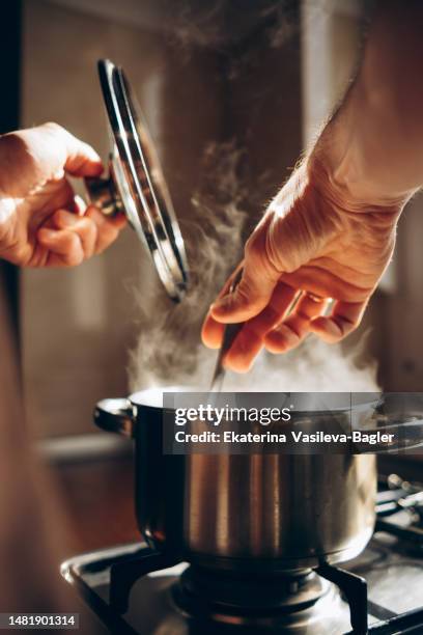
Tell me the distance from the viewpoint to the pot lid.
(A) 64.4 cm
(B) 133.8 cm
(A)
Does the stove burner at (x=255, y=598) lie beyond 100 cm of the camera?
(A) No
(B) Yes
(A)
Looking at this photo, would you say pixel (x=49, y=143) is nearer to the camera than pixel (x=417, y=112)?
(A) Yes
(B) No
(B)
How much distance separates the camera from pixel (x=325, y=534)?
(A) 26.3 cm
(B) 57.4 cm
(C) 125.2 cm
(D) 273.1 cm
(B)
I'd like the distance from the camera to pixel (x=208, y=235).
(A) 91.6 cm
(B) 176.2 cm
(A)
